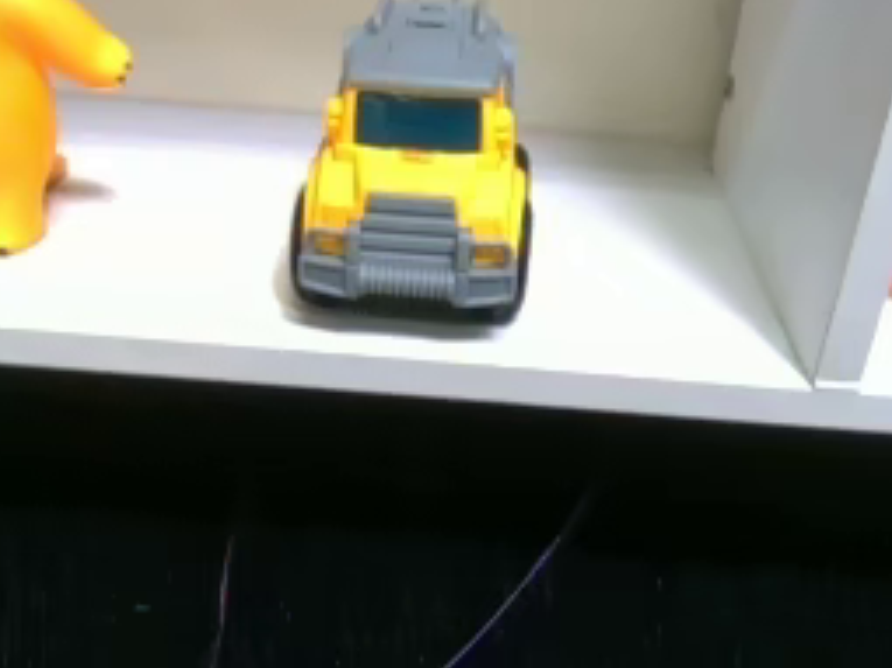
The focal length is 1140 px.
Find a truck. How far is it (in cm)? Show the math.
Position in the image: (414, 218)
Edge pixels: (322, 143), (531, 164)
Size in pixels = sqrt((531 - 322)^2 + (164 - 143)^2) = 210 px
Actual size ≈ 5.4 cm
Depth = focal length * actual size / size in pixels = 1140 * 5.4 / 210 = 29.3 cm
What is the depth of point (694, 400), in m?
0.292
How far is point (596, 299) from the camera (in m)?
0.328
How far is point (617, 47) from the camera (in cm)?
42.8
